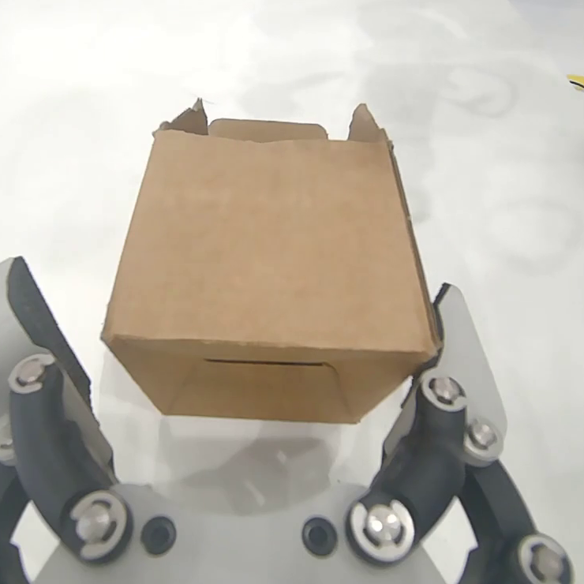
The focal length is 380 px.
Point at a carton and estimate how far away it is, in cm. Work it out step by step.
Location: (269, 257)
Edges: (118, 269), (421, 263)
Size in the image = √((421 − 118)² + (269 − 263)²) = 303 px
Physical size ≈ 8.3 cm
Depth = focal length × physical size ÷ size in the image = 380 × 8.3 ÷ 303 = 10.4 cm
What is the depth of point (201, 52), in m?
0.320
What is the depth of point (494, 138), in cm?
26.1
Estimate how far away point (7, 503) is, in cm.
7.4
